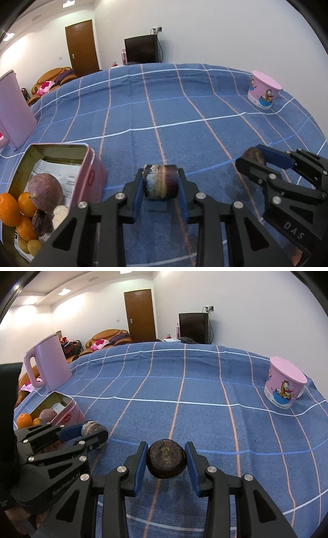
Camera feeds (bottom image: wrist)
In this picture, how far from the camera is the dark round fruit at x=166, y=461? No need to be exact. about 0.10 m
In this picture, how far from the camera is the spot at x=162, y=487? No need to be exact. about 0.12 m
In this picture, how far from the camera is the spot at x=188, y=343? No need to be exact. about 1.63 m
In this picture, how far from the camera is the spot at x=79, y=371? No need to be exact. about 0.40 m
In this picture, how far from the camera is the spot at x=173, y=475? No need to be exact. about 0.10 m
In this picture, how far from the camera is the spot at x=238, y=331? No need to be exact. about 0.88 m
